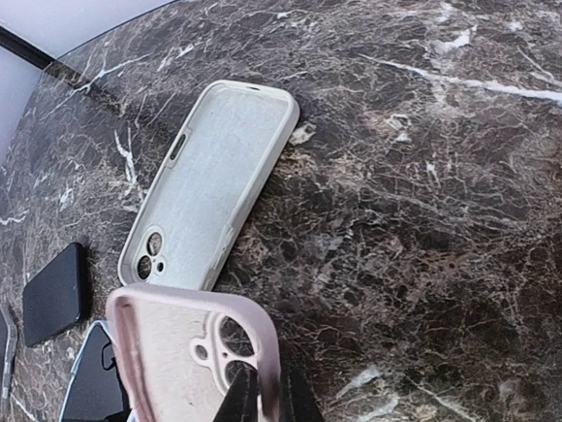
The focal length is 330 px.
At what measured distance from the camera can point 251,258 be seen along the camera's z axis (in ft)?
0.566

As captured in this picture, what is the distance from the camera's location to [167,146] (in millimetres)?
232

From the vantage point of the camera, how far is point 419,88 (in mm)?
154

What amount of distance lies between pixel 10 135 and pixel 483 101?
0.791 m

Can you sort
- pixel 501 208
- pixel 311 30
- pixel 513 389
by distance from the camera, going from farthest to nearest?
1. pixel 311 30
2. pixel 501 208
3. pixel 513 389

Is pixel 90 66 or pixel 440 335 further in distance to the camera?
pixel 90 66

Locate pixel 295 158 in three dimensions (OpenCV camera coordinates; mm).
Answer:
(8, -28, 177)

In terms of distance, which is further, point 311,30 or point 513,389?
point 311,30

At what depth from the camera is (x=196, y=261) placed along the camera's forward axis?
184 millimetres

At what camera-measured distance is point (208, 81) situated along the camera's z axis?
0.231m

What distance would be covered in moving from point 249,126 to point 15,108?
67.2cm

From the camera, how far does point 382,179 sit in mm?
151

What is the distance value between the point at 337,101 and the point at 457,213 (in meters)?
0.088

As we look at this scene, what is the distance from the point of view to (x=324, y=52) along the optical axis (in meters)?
0.189

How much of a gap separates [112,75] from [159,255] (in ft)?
0.813

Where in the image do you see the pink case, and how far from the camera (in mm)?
(189, 367), 121 mm

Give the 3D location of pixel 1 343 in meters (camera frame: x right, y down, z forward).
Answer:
(-0.346, 0.166, 0.286)

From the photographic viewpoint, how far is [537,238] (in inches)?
4.38
